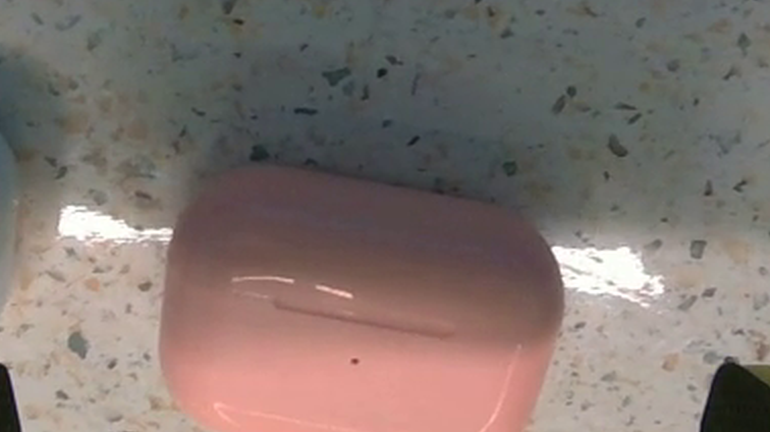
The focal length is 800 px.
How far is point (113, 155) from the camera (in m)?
0.129
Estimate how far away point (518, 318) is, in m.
0.117
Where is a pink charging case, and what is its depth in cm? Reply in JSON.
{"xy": [355, 318], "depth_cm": 12.1}
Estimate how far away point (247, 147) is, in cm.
12.8
